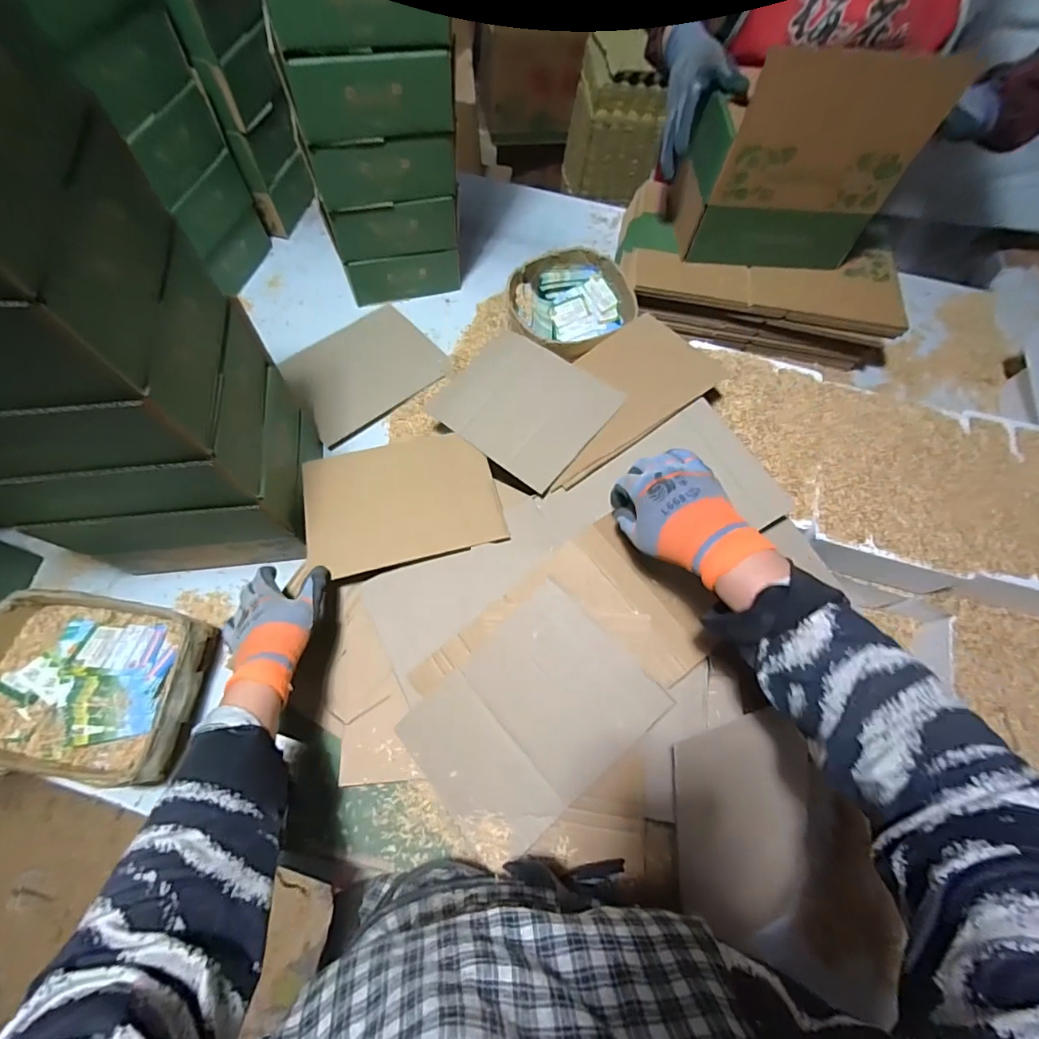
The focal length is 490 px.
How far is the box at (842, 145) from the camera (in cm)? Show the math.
Endpoints: (683, 257), (977, 62)
Physical size ~ 49.2 cm
Size in pixels = sqrt((977 - 683)**2 + (257 - 62)**2) = 353 px
Depth = focal length * physical size / size in pixels = 490 * 49.2 / 353 = 68.3 cm
